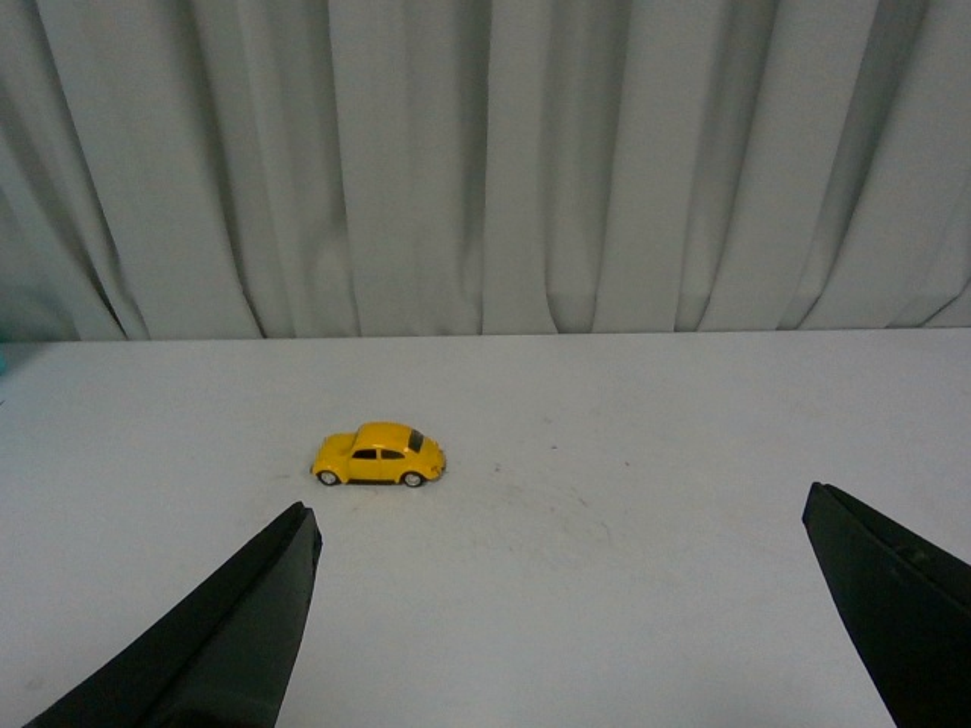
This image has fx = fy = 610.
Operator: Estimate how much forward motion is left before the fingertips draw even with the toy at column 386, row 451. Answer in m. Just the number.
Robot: 0.302
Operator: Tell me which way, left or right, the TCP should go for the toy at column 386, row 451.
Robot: left
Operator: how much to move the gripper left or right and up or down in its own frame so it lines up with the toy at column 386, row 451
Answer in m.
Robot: left 0.087; down 0.221
